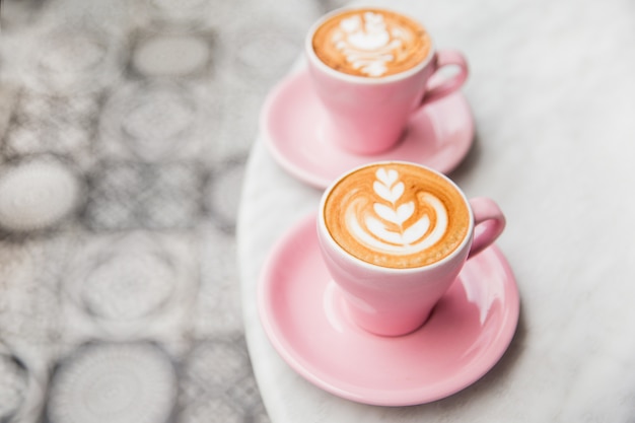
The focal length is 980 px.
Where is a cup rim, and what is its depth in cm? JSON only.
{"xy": [382, 268], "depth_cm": 50.5}
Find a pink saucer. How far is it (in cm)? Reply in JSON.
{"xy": [377, 357], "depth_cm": 55.0}
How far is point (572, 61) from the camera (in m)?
0.71
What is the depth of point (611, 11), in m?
0.72
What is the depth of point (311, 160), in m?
0.66
